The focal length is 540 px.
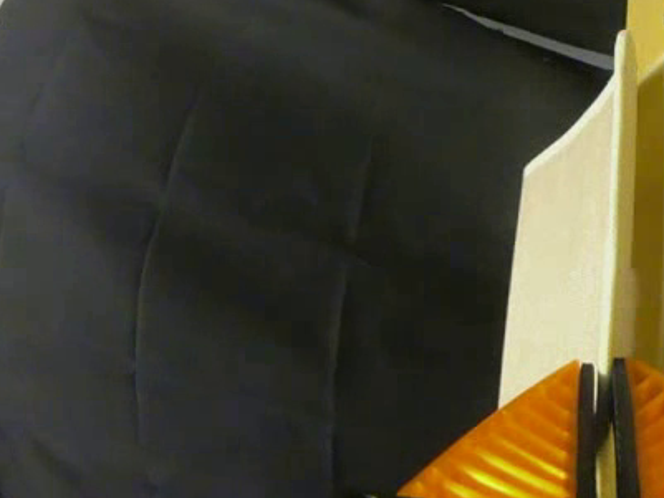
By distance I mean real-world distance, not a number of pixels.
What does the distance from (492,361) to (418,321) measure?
0.155 meters

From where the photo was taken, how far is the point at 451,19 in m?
0.923

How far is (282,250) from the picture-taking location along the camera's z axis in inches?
37.24

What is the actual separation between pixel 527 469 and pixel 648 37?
664 mm

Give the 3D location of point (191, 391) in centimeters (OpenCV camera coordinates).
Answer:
(-27.5, 28.5, 92.1)

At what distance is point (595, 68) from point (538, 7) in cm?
19.8

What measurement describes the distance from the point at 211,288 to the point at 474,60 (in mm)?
672

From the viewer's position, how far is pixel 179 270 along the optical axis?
949 millimetres

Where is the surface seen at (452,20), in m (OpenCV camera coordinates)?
(0.202, -0.488, 0.922)

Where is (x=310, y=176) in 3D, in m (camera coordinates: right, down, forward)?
(-0.039, -0.139, 0.943)

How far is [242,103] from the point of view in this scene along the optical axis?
0.958 metres

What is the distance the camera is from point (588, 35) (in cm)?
86.6

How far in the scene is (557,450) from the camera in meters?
0.102

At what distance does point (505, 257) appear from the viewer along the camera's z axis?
0.924m

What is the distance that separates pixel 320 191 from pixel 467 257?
0.286 metres

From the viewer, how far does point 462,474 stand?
10.2 cm

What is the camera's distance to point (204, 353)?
939 millimetres

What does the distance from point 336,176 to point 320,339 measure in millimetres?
320
